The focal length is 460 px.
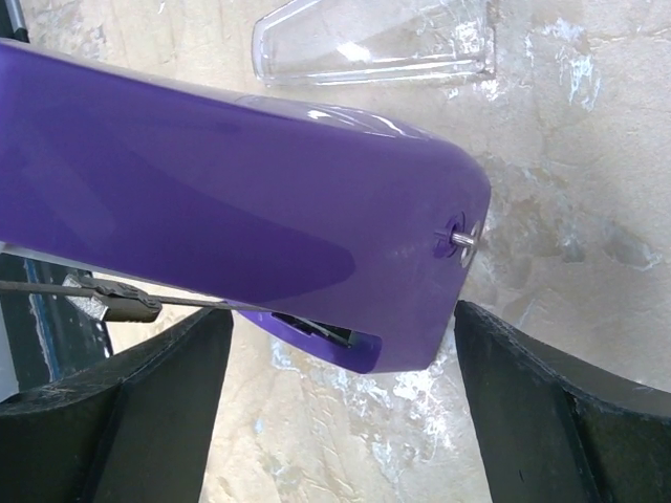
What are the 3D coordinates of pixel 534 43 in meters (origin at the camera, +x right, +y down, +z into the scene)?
(0.094, -0.098, 0.212)

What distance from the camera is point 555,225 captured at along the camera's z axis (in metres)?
0.205

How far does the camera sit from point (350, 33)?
25.7cm

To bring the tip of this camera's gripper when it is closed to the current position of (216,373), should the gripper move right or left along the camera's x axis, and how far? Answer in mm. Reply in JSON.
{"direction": "left", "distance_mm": 36}

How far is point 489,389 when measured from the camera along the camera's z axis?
0.372 feet

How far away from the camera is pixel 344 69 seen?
0.258m

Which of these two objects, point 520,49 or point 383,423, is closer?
point 520,49

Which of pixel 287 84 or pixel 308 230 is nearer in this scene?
pixel 308 230

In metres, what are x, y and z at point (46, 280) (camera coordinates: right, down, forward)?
(-0.237, 0.024, 0.377)

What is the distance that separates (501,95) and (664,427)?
0.197 meters

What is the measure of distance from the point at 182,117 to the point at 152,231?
20 millimetres

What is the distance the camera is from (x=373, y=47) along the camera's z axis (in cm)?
25.0

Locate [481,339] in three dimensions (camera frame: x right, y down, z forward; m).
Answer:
(0.039, 0.023, 0.120)

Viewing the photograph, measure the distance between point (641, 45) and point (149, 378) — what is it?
22.7 cm

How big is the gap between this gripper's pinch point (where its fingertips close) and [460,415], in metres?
0.108

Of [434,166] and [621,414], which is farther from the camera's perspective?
[434,166]

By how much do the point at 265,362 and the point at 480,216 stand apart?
153 mm

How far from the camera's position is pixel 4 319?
39.4 cm

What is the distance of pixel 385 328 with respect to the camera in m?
0.163

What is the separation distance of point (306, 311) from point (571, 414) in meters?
0.067

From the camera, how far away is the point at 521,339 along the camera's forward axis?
0.106 m

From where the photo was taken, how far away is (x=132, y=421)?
80mm

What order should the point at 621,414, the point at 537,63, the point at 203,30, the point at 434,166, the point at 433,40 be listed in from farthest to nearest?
the point at 203,30
the point at 433,40
the point at 537,63
the point at 434,166
the point at 621,414

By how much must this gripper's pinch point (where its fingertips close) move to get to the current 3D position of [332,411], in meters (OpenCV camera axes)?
(-0.003, 0.061, 0.106)

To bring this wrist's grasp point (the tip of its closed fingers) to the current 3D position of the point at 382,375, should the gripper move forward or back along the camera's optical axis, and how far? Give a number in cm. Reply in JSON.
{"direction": "forward", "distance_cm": 9.3}

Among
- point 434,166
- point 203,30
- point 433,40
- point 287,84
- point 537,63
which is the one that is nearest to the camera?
point 434,166

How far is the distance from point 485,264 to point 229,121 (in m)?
0.167
